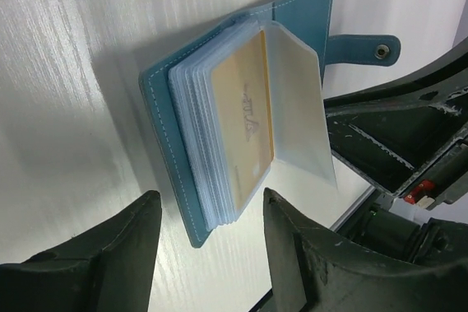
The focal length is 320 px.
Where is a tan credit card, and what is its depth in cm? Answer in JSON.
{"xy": [240, 84], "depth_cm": 15.8}
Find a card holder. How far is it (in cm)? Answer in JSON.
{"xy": [304, 12], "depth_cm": 19.0}
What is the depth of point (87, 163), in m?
0.14
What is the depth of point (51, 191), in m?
0.14
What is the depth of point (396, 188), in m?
0.20
